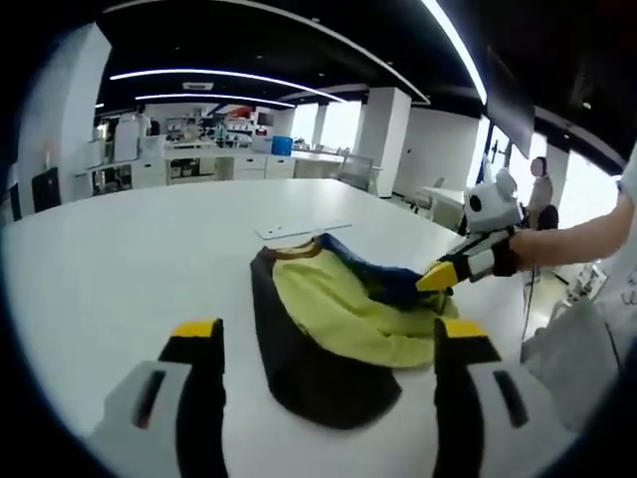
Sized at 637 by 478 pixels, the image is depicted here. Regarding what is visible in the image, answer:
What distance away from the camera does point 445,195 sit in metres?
2.045

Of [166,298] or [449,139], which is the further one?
[449,139]

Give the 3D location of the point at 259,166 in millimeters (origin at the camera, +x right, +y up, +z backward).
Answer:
(-798, 770, -2293)

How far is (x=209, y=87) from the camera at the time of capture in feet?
13.940

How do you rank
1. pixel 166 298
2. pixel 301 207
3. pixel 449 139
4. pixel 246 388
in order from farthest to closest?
pixel 449 139, pixel 301 207, pixel 166 298, pixel 246 388

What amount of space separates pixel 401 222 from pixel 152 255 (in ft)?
2.566

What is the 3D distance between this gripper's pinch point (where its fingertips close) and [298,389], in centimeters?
12.0

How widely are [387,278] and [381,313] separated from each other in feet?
0.186

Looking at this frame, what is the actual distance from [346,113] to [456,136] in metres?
3.137

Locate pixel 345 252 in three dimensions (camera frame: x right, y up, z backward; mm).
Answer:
(38, -41, -426)

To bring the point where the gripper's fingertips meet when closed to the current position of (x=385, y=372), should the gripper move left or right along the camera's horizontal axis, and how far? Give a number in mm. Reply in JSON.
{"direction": "right", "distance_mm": 72}

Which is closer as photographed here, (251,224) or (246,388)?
(246,388)

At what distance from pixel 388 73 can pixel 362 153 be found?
2005 mm

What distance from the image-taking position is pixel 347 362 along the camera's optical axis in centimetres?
20.8

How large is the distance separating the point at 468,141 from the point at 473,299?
5.002 metres

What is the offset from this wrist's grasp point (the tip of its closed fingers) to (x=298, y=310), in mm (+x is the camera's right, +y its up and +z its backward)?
(-37, -56, -146)

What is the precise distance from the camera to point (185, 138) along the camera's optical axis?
4162 millimetres

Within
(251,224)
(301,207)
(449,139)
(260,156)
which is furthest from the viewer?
(449,139)

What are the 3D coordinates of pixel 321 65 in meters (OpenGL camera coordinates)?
(-0.109, 3.506, -3.374)

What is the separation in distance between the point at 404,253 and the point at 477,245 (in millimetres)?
321

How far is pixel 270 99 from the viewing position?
5866 millimetres

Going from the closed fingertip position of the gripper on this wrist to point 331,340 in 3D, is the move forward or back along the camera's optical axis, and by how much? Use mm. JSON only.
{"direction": "forward", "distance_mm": 105}

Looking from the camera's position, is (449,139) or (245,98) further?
(245,98)

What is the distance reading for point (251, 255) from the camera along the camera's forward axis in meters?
0.396

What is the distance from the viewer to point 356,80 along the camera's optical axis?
3.954 metres

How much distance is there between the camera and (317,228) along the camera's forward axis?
572 millimetres

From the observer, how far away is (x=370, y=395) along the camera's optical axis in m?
0.172
